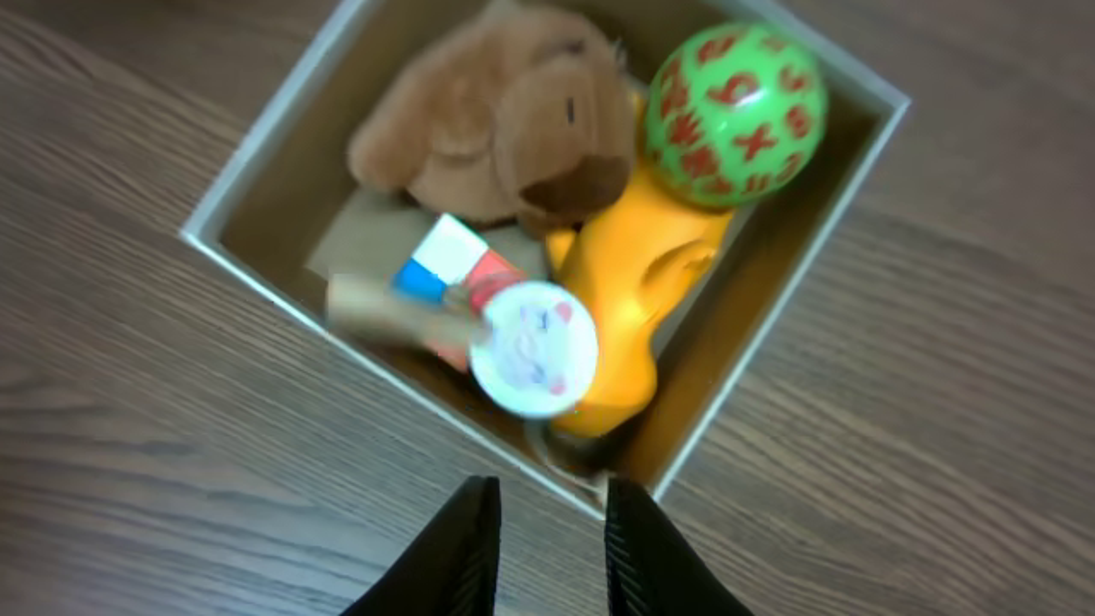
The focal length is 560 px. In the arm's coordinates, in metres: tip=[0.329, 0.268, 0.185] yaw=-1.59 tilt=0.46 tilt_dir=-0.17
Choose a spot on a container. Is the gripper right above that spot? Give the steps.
Container: pixel (274, 154)
Spot straight below the gripper: (521, 405)
Error right in the picture ≈ -0.094 m
Error up in the picture ≈ 0.094 m
Picture right, in the arm's axes = (cos(yaw), sin(yaw)) = (cos(-1.59), sin(-1.59)) = (-0.019, -1.000)
Picture up, in the arm's axes = (-sin(yaw), cos(yaw)) = (1.000, -0.019)
Move = error right · picture right + error up · picture up = -0.094 · (-0.019, -1.000) + 0.094 · (1.000, -0.019) = (0.096, 0.092) m
New position = tip + move = (0.329, 0.268) + (0.096, 0.092) = (0.425, 0.360) m
Distance to move = √(0.096² + 0.092²) = 0.133 m
Lined up (within 0.02 m)? 0.133 ≥ 0.02, so no
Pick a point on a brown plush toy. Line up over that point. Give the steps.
Brown plush toy: pixel (498, 120)
Spot straight below the gripper: (521, 405)
Error right in the picture ≈ -0.010 m
Error up in the picture ≈ 0.106 m
Picture right, in the arm's axes = (cos(yaw), sin(yaw)) = (cos(-1.59), sin(-1.59)) = (-0.019, -1.000)
Picture up, in the arm's axes = (-sin(yaw), cos(yaw)) = (1.000, -0.019)
Move = error right · picture right + error up · picture up = -0.010 · (-0.019, -1.000) + 0.106 · (1.000, -0.019) = (0.106, 0.008) m
New position = tip + move = (0.329, 0.268) + (0.106, 0.008) = (0.435, 0.276) m
Distance to move = √(0.106² + 0.008²) = 0.106 m
Lined up before the move (within 0.02 m)? 0.106 ≥ 0.02, so no
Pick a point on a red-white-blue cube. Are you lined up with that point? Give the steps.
Red-white-blue cube: pixel (449, 266)
Spot straight below the gripper: (521, 405)
Error right in the picture ≈ -0.031 m
Error up in the picture ≈ 0.055 m
Picture right, in the arm's axes = (cos(yaw), sin(yaw)) = (cos(-1.59), sin(-1.59)) = (-0.019, -1.000)
Picture up, in the arm's axes = (-sin(yaw), cos(yaw)) = (1.000, -0.019)
Move = error right · picture right + error up · picture up = -0.031 · (-0.019, -1.000) + 0.055 · (1.000, -0.019) = (0.056, 0.030) m
New position = tip + move = (0.329, 0.268) + (0.056, 0.030) = (0.385, 0.298) m
Distance to move = √(0.056² + 0.030²) = 0.064 m
Lined up (within 0.02 m)? 0.064 ≥ 0.02, so no
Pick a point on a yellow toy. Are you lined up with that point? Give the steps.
Yellow toy: pixel (633, 291)
Spot straight below the gripper: (521, 405)
Error right in the picture ≈ 0.047 m
Error up in the picture ≈ 0.045 m
Picture right, in the arm's axes = (cos(yaw), sin(yaw)) = (cos(-1.59), sin(-1.59)) = (-0.019, -1.000)
Picture up, in the arm's axes = (-sin(yaw), cos(yaw)) = (1.000, -0.019)
Move = error right · picture right + error up · picture up = 0.047 · (-0.019, -1.000) + 0.045 · (1.000, -0.019) = (0.044, -0.048) m
New position = tip + move = (0.329, 0.268) + (0.044, -0.048) = (0.373, 0.220) m
Distance to move = √(0.044² + (-0.048)²) = 0.065 m
Lined up (within 0.02 m)? 0.065 ≥ 0.02, so no
